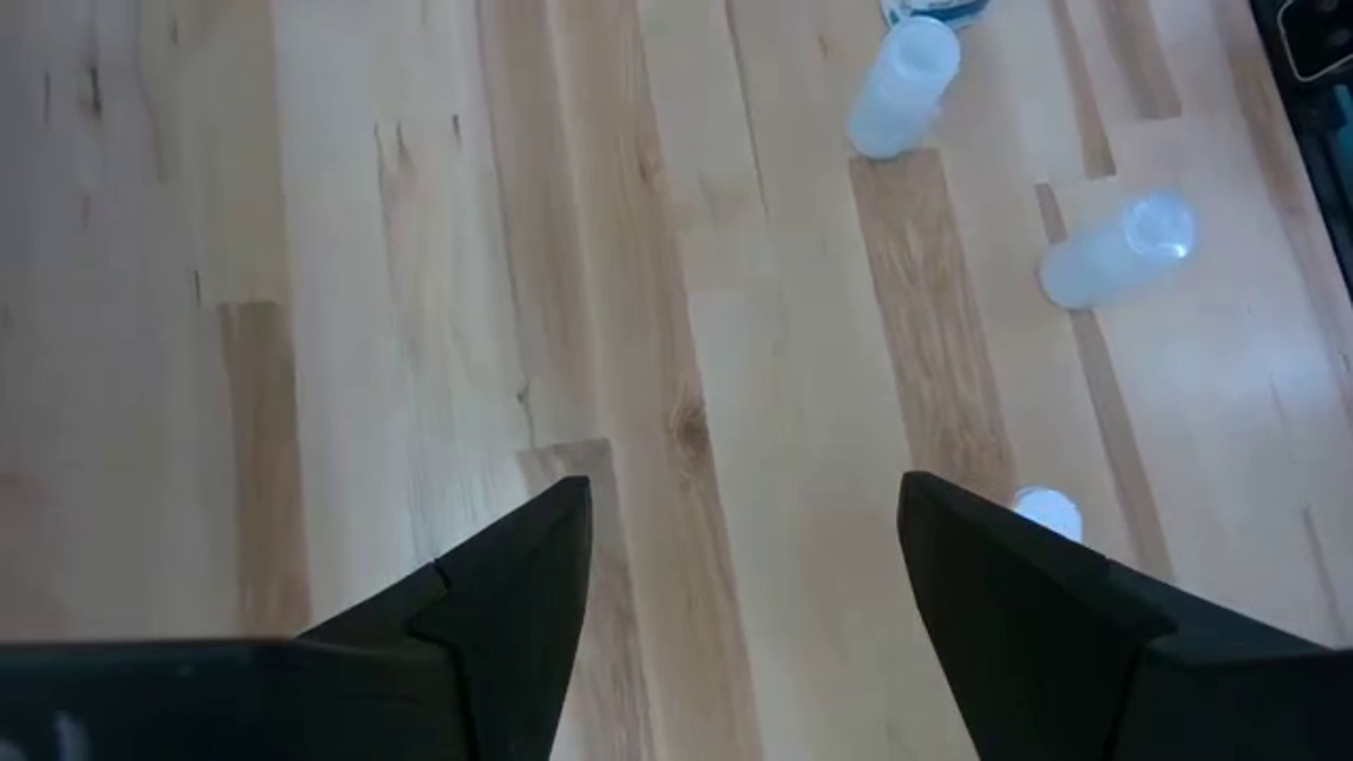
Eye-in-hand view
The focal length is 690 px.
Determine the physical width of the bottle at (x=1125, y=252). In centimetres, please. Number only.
2.9
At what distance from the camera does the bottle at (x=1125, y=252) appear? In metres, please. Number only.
0.271
